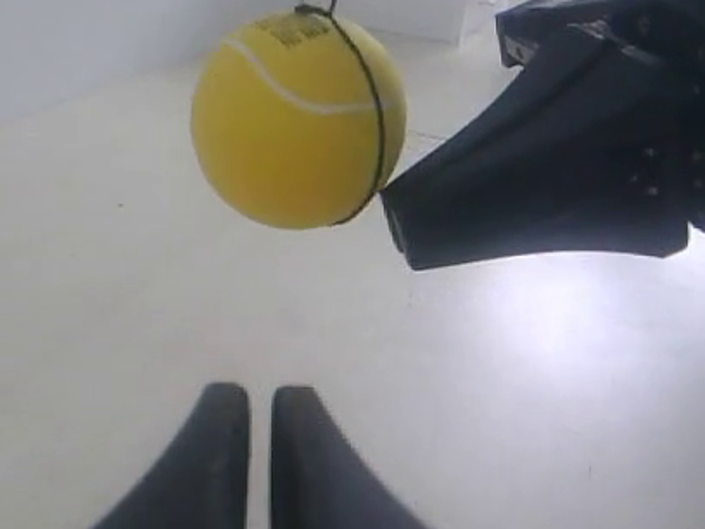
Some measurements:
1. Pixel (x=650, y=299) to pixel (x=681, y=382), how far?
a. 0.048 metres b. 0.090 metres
b.
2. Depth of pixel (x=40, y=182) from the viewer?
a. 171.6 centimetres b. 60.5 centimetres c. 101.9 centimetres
b.
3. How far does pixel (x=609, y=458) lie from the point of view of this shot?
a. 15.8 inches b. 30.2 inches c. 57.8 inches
a.
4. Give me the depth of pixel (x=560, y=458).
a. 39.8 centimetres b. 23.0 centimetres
a.
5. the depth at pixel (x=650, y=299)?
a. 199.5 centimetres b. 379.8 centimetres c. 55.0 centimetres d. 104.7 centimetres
c.
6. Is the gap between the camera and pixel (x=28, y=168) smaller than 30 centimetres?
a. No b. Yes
a.
